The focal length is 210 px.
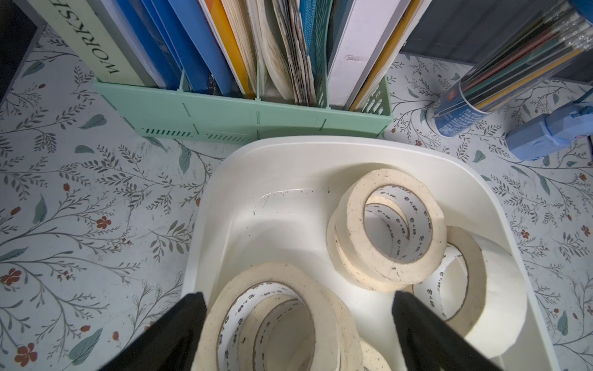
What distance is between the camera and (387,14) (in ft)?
0.64

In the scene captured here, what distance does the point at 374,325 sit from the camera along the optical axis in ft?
0.85

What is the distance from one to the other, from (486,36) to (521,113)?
0.16 metres

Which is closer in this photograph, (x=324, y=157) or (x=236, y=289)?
(x=236, y=289)

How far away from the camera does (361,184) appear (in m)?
0.23

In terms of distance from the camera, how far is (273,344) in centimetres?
23.6

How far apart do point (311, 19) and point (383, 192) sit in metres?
0.20

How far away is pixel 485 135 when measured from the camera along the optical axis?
0.39 metres

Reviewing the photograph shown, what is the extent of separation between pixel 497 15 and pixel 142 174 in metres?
0.65

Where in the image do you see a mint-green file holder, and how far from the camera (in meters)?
[257, 118], 0.251 meters

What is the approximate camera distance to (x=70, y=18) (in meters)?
0.16

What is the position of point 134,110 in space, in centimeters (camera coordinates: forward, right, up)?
(23.9, -18.6, 8.0)

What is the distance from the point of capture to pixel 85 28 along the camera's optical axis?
16.5 cm

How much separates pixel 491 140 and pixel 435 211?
10.83 inches

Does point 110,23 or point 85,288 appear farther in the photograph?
point 85,288

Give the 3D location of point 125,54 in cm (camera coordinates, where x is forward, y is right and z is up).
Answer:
(18.9, -15.5, 11.1)

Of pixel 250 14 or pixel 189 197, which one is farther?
pixel 189 197

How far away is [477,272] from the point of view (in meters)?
0.19
